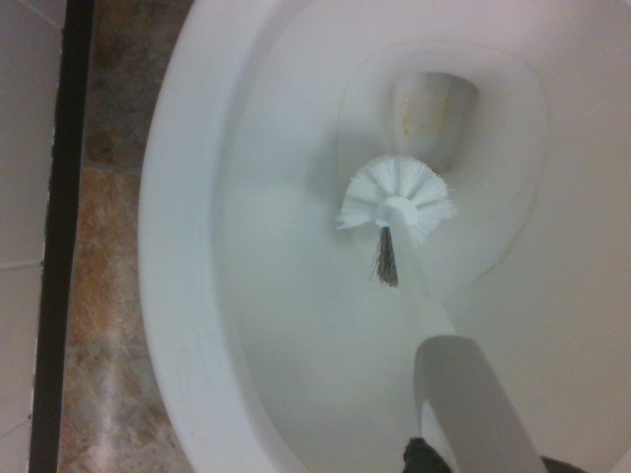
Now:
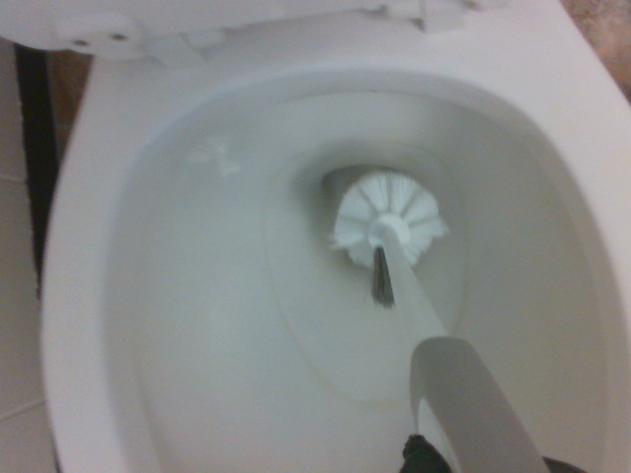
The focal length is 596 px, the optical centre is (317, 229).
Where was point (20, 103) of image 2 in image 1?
out of view
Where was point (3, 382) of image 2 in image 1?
[13, 234]
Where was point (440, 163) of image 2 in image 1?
[533, 75]
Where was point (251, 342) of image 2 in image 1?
[316, 222]
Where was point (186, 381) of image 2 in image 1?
[260, 242]
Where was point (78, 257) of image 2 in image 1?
[208, 69]
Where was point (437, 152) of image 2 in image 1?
[535, 62]
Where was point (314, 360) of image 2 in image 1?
[368, 253]
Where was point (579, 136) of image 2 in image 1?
out of view
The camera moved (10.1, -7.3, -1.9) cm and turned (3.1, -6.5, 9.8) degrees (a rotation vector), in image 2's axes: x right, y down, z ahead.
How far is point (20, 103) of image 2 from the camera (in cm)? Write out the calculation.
In image 1: out of view, so can't triangulate
Depth ≈ 66.5 cm
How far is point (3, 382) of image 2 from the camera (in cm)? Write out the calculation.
In image 1: (13, 234)
Lens distortion: small
With the camera's turn undone = (13, 234) rotated by (-3.1, 6.5, -9.8) degrees = (100, 309)
Shift in x = 100 − 3 = 97 px
Pixels from centre = 100 − 317 = -217 px
Depth = (focal length × move right − pixels from centre × move ahead) / shift = (596 × 10.1 − (-217) × (-1.9)) / 97 = (6019.6 − 412.3) / 97 = 5607.3 / 97 = 57.8 cm
